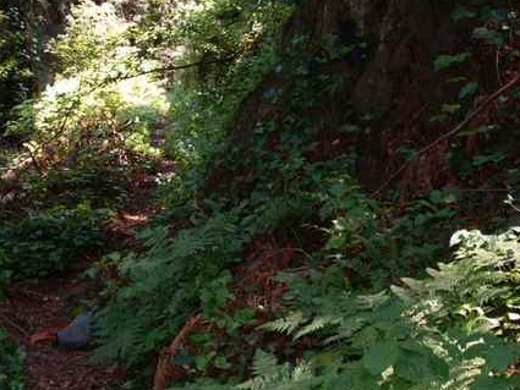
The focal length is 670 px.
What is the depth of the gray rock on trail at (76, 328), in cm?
492.2
